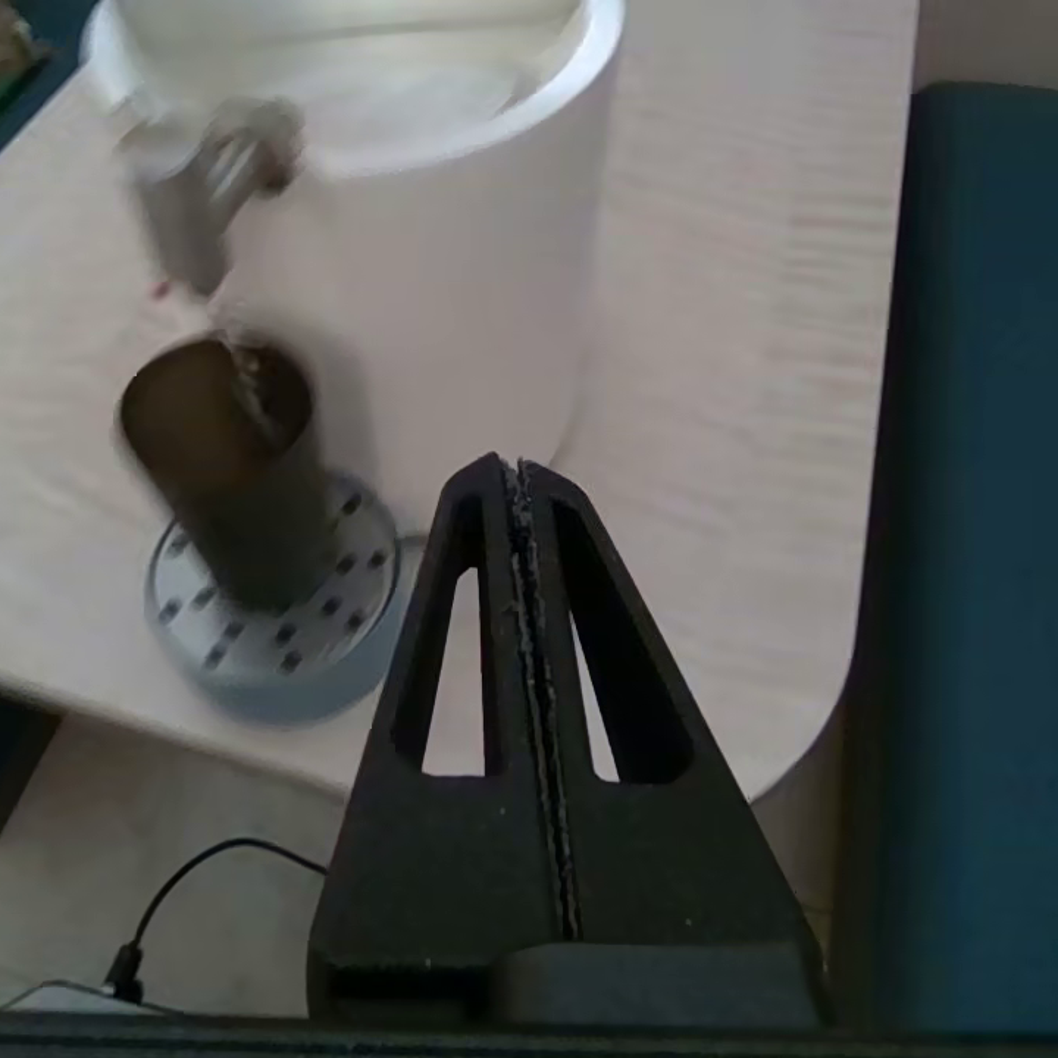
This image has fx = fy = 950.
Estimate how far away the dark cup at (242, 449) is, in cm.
41.8
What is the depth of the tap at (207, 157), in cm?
30.2
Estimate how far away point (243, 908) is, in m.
1.128
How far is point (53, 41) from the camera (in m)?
1.373
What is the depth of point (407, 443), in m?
0.439
